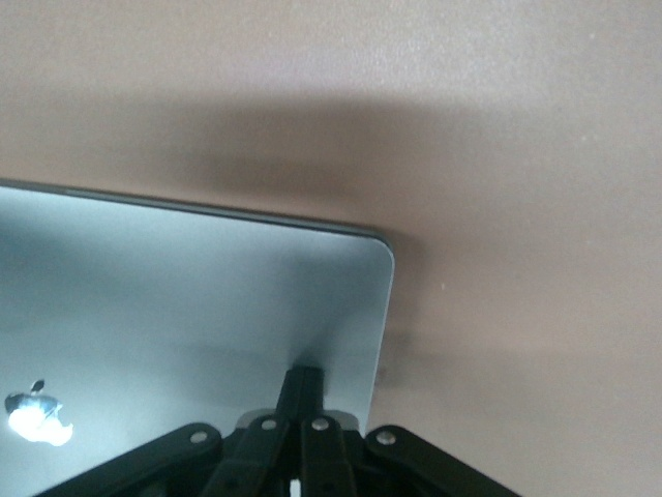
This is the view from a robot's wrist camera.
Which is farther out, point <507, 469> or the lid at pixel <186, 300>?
point <507, 469>
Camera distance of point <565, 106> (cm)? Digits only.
12.9
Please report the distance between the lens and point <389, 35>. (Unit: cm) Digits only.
12.6
